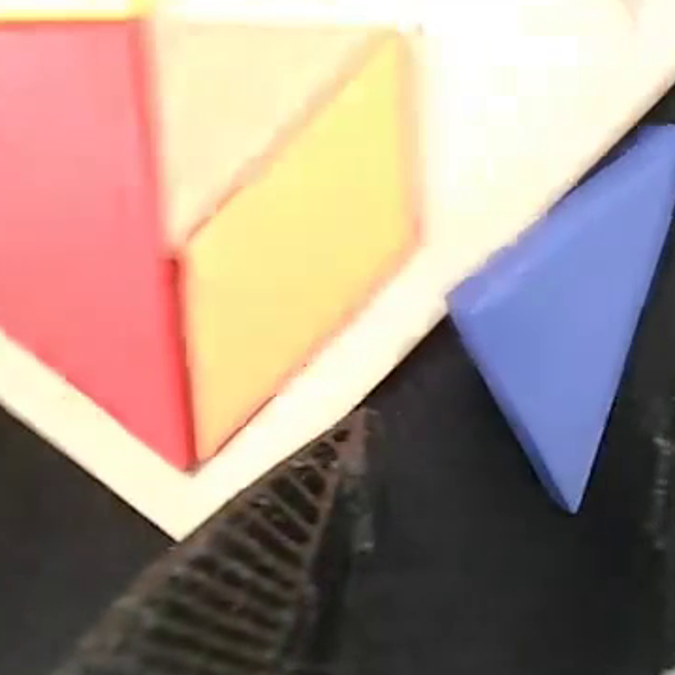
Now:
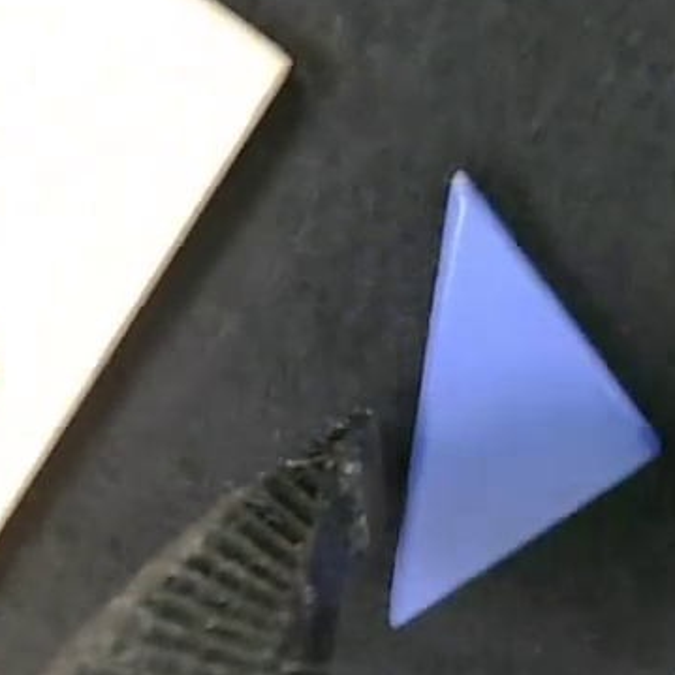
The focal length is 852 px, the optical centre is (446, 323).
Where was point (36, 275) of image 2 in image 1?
[476, 145]
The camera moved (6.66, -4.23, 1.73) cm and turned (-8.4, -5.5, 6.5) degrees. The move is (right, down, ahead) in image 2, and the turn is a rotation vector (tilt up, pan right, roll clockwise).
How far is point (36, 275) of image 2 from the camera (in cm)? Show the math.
Same point in image 1: (476, 145)
Lens distortion: small
Without the rotation = (476, 145) rotated by (8.4, 5.5, -6.5) degrees = (533, 1)
Shift in x = 533 − 36 = 497 px
Pixels from centre = 533 − 446 = 87 px
Depth = (focal length × move right − pixels from centre × move ahead) ÷ shift = (852 × 6.66 − 87 × 1.73) ÷ 497 = (5674.32 − 150.51) ÷ 497 = 5523.81 ÷ 497 = 11.1 cm
